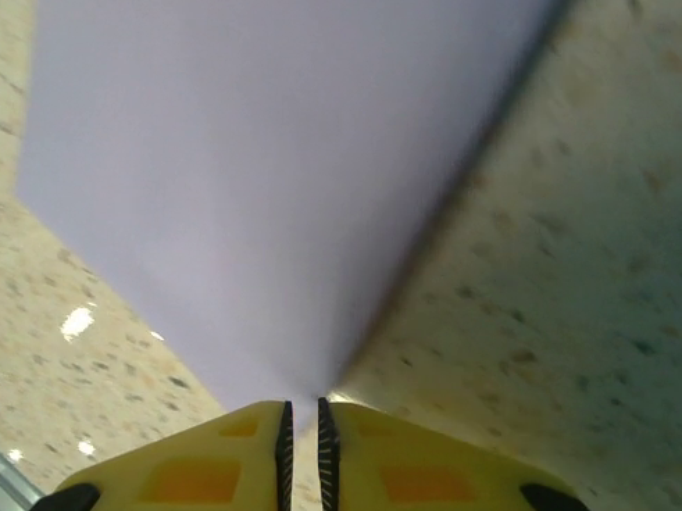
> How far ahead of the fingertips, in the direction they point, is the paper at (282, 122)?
0.9 inches
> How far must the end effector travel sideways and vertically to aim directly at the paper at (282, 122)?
0.2 inches to the left, then 1.8 inches up
